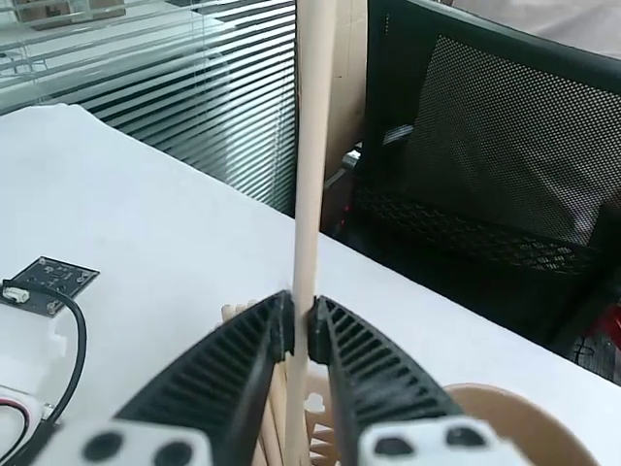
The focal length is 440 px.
- distance from camera to the spot at (112, 238)? Give it in meters. Digits only.
= 0.447
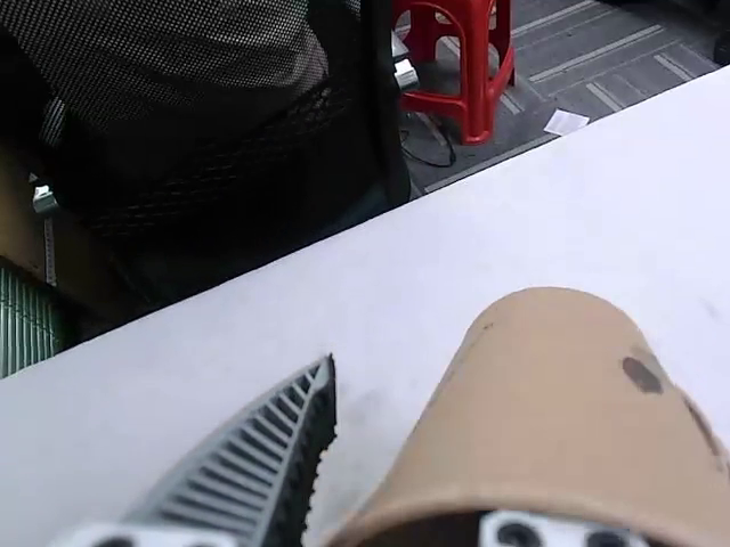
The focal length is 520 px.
- distance from camera to the red stool near (476, 86)? Give it in meters. Digits only.
= 1.002
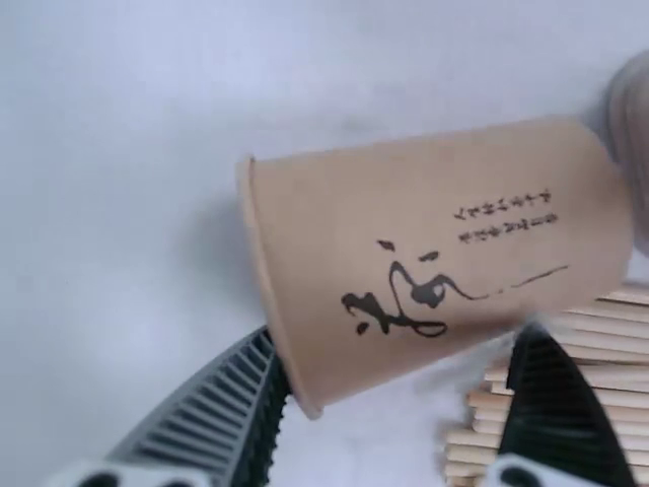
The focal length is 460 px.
- distance from camera to the spot at (175, 108)? Give it in meters. Digits only.
= 0.143
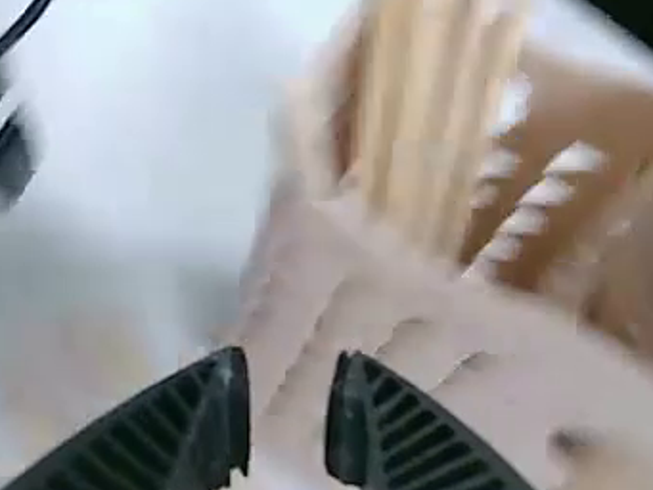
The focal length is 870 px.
- distance from camera to the basket near (462, 328)? Give it in meters. Digits only.
= 0.188
